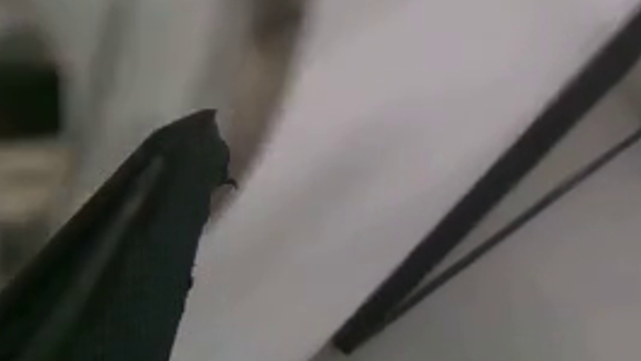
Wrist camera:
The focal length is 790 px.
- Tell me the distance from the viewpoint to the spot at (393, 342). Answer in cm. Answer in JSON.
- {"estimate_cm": 96.5}
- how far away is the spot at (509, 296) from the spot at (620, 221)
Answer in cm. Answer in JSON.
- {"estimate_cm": 26.1}
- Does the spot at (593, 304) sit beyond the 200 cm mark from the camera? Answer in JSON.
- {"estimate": false}
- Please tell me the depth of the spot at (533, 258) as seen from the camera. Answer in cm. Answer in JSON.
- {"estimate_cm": 109.1}
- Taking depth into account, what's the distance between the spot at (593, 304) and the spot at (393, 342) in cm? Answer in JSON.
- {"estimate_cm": 32.3}
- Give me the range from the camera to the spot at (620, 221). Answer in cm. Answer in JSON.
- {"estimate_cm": 117.1}
